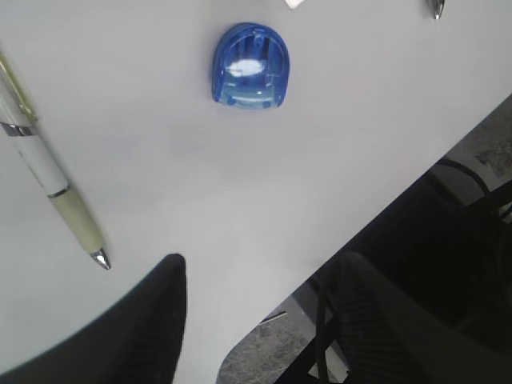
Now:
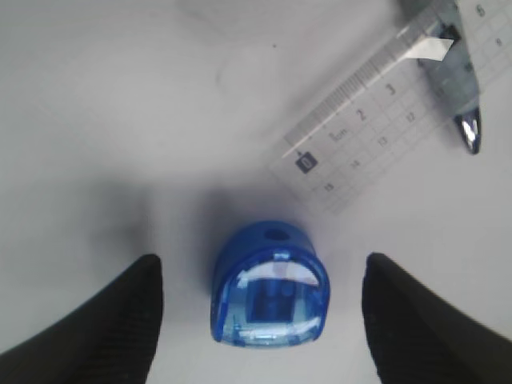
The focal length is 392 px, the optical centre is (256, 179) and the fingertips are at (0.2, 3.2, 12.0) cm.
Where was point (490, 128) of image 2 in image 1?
out of view
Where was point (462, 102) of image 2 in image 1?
out of view
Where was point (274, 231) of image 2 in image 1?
[252, 23]
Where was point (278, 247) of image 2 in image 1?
[257, 27]
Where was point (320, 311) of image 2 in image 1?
[283, 83]
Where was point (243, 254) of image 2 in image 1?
[233, 34]
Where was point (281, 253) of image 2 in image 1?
[259, 31]
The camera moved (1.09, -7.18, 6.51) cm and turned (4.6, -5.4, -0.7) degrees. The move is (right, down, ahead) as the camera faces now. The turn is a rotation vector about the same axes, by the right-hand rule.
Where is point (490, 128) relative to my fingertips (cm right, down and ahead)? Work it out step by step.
Same point in image 1: out of view, so can't triangulate
Estimated depth ~ 12.7 cm
Right of the camera = (x - centre x) * depth / focal length = (490 - 256) * 12.7 / 392 = 7.6 cm
Down from the camera = (y - centre y) * depth / focal length = (128 - 179) * 12.7 / 392 = -1.7 cm
From the fingertips = (right, down, depth) - fingertips = (7.6, -1.7, 12.7) - (0.2, 3.2, 12.0) = (7.4, -4.9, 0.7) cm
Would the fingertips close on that exact spot? no
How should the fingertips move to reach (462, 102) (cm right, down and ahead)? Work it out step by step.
Same point in image 1: out of view, so can't triangulate
Estimated depth ~ 11.6 cm
Right of the camera = (x - centre x) * depth / focal length = (462 - 256) * 11.6 / 392 = 6.1 cm
Down from the camera = (y - centre y) * depth / focal length = (102 - 179) * 11.6 / 392 = -2.3 cm
From the fingertips = (right, down, depth) - fingertips = (6.1, -2.3, 11.6) - (0.2, 3.2, 12.0) = (5.9, -5.5, -0.4) cm
Would the fingertips close on that exact spot? no
